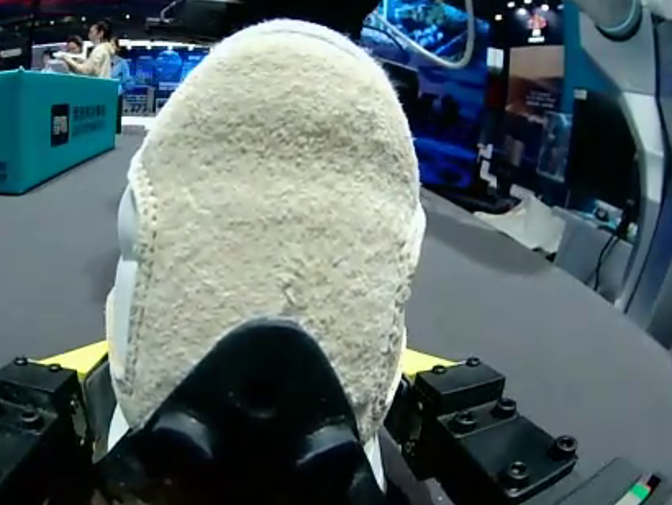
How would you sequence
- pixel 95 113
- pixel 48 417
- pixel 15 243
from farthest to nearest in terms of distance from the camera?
1. pixel 95 113
2. pixel 15 243
3. pixel 48 417

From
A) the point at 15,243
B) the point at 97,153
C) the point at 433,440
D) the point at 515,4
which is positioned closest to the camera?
the point at 433,440

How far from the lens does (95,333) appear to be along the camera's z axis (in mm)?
132

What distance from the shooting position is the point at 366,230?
6.9 cm

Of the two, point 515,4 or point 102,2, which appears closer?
point 102,2

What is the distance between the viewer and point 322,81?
63mm

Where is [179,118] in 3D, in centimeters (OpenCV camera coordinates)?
(-3.0, -2.6, 5.9)

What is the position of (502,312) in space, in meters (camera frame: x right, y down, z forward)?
(0.125, 0.045, 0.235)

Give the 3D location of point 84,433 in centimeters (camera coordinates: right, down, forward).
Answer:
(-6.2, 5.1, 6.5)

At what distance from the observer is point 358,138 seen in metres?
0.067

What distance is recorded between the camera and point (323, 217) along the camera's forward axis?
66 millimetres

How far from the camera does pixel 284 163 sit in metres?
0.063

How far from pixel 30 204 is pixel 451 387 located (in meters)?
0.373

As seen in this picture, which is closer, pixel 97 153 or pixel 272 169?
pixel 272 169

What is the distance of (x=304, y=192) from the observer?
6.4 centimetres

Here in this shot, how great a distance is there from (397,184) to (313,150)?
20 mm

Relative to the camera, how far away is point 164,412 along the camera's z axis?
0.175 ft

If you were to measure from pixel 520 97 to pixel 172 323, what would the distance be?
5.955m

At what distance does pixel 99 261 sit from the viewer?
0.190 metres

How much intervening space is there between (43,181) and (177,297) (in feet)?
1.348

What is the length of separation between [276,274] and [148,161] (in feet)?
0.112

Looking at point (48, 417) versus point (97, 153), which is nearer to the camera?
point (48, 417)

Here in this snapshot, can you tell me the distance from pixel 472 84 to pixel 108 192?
3.077 m
